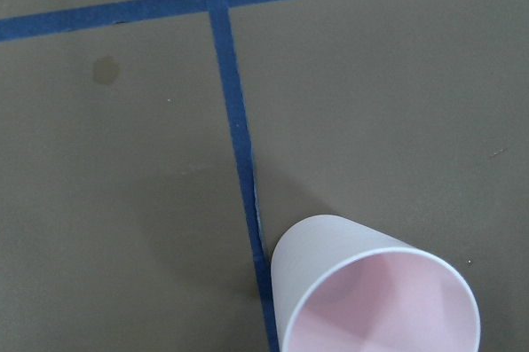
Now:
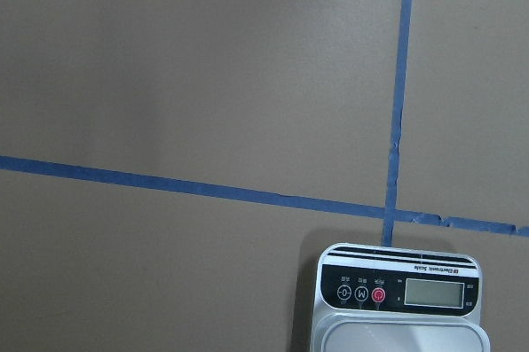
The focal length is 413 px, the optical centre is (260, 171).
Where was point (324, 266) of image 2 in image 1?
out of view
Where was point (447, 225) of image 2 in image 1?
out of view
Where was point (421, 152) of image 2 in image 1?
out of view
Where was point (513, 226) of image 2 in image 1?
out of view
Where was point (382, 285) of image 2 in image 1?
out of view
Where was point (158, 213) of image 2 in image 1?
out of view
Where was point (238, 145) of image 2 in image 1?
out of view
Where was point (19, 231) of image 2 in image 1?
[429, 64]
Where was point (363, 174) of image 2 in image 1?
out of view
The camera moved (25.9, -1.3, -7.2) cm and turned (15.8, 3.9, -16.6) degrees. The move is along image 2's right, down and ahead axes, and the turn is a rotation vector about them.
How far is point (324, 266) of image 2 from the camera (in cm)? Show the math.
In image 1: out of view, so can't triangulate
Estimated depth ≈ 32.8 cm
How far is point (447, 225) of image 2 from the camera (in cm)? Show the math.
In image 1: out of view, so can't triangulate
Estimated depth ≈ 37.3 cm
